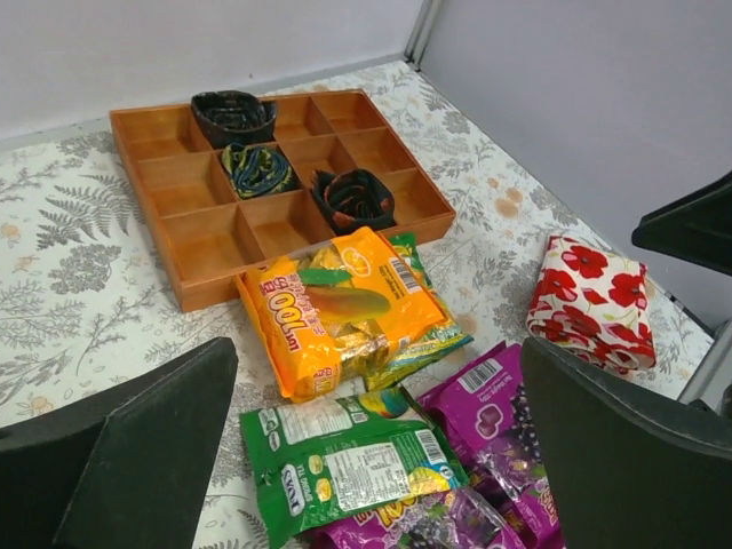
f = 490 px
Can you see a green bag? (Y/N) Y
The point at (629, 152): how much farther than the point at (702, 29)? The gap is 5.2 in.
